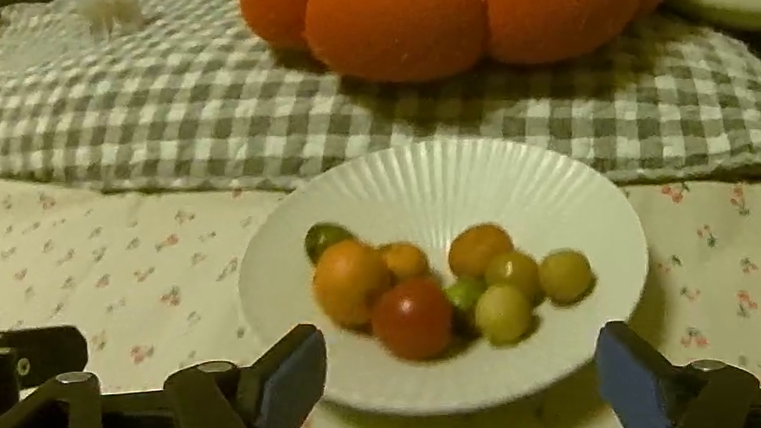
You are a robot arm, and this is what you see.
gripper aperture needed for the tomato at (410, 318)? 3.6 cm
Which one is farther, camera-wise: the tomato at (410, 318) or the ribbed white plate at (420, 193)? The ribbed white plate, it's more distant.
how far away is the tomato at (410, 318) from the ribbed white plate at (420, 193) Straight line: 12.7 cm.
